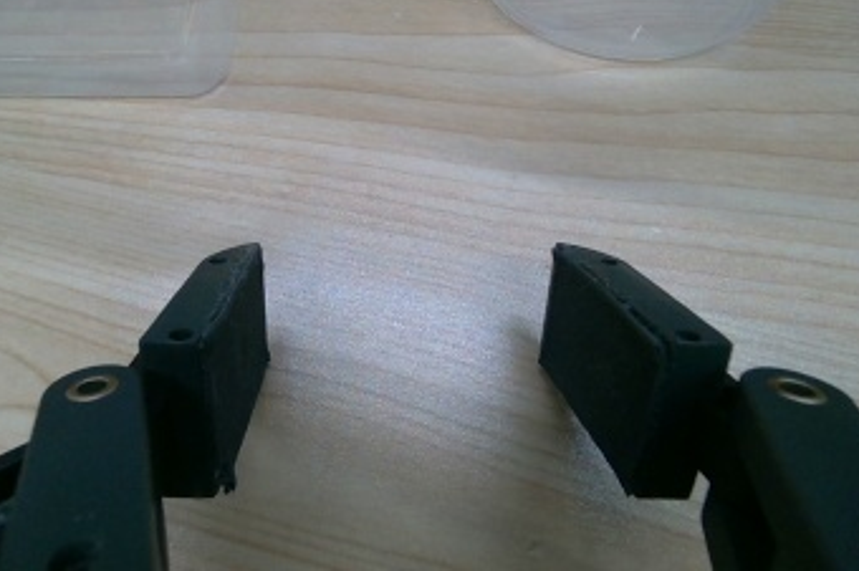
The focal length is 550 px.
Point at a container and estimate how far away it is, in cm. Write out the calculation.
Pixel: (620, 11)
Endpoints: (504, 12), (766, 12)
Span in the image = 766 − 504 = 262 px
Real span ≈ 7.7 cm
Depth = focal length × real span ÷ span in the image = 550 × 7.7 ÷ 262 = 16.2 cm
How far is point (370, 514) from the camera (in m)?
0.094
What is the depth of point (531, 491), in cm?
9.6
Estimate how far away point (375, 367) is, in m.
0.107
